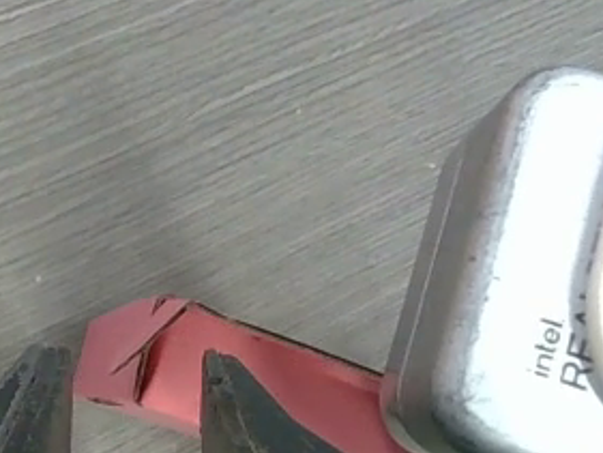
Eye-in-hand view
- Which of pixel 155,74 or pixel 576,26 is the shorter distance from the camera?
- Pixel 155,74.
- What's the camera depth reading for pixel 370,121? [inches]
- ~12.1 inches.
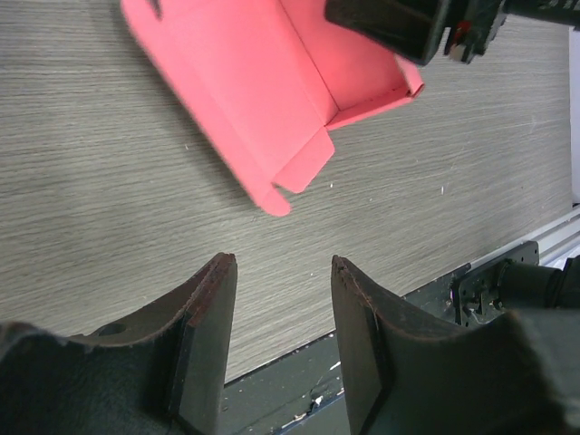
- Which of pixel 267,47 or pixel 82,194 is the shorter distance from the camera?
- Pixel 82,194.
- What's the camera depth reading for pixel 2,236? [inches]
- ~7.4 inches.
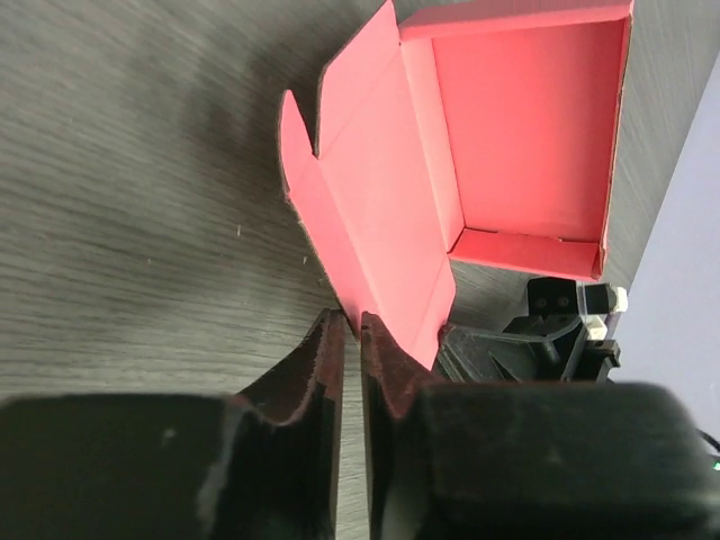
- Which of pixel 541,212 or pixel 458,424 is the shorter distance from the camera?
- Pixel 458,424.
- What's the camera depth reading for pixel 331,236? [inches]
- ~6.0 inches.
